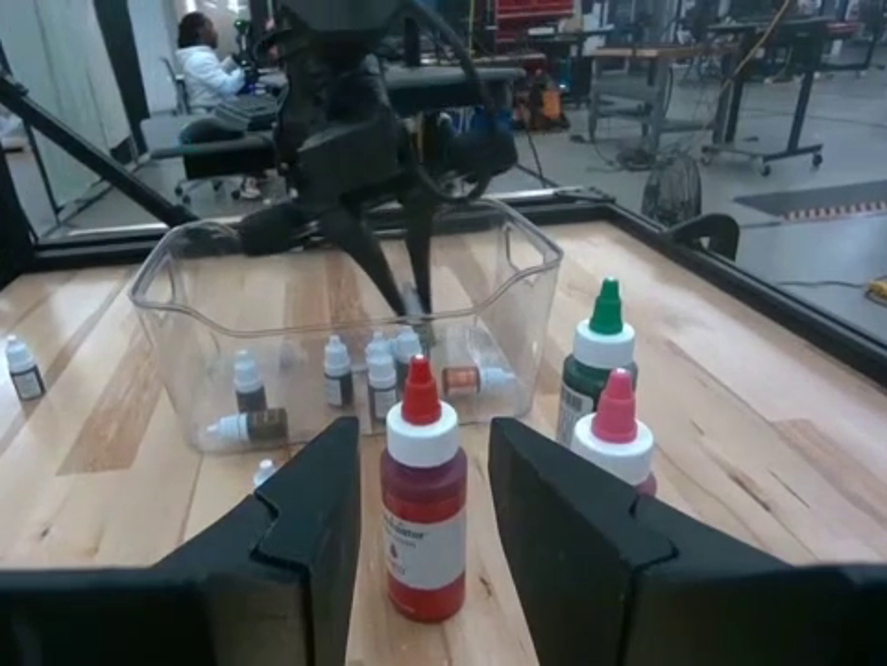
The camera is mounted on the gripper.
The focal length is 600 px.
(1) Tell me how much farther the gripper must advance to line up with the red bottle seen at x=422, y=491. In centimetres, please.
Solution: 9.4
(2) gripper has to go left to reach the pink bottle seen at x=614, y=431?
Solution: No
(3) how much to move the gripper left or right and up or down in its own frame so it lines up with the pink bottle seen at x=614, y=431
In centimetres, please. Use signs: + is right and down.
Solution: 7.5, 4.8
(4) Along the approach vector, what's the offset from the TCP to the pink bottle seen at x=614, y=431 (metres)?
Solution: 0.086
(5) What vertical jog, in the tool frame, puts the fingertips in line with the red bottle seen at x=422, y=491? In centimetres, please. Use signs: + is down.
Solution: 7.8
